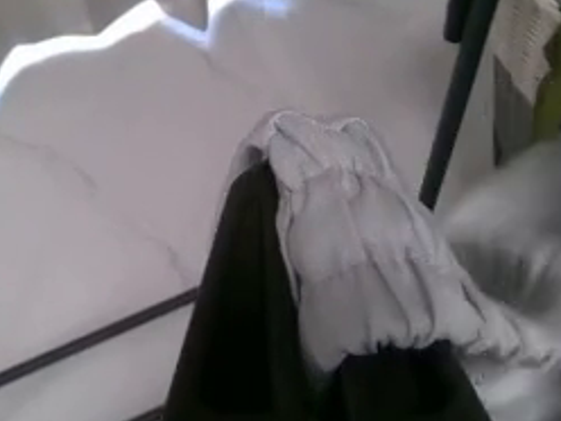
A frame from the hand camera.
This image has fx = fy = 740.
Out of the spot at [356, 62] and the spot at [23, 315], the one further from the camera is the spot at [356, 62].
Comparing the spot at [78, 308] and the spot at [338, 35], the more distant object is the spot at [338, 35].
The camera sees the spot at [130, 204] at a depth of 117 cm.
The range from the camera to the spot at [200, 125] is 126 cm.
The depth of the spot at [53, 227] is 115 cm.
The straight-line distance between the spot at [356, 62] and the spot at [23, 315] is 72 cm.
